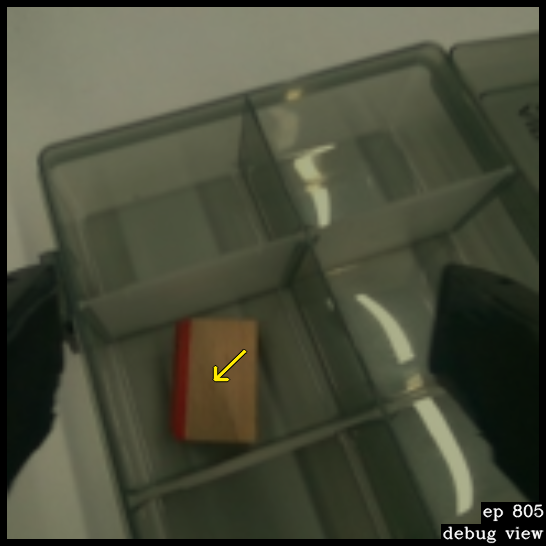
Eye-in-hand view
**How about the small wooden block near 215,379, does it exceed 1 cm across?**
yep

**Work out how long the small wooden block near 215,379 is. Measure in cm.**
3.5 cm

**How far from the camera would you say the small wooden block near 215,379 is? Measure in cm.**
14.7 cm

